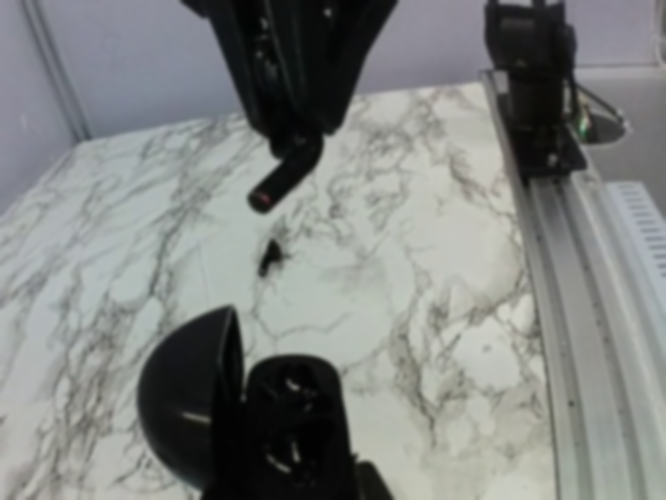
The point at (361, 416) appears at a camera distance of 28.2 cm.
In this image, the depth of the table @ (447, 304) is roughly 33.9 cm.
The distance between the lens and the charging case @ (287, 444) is 8.8 cm.
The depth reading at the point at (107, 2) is 71.1 cm.
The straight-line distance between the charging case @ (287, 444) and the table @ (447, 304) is 26.5 cm.
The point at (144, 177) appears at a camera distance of 61.9 cm.
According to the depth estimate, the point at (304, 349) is 33.3 cm from the camera.
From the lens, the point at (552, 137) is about 47.4 cm away.
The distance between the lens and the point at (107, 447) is 28.9 cm.
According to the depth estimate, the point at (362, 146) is 55.5 cm from the camera.
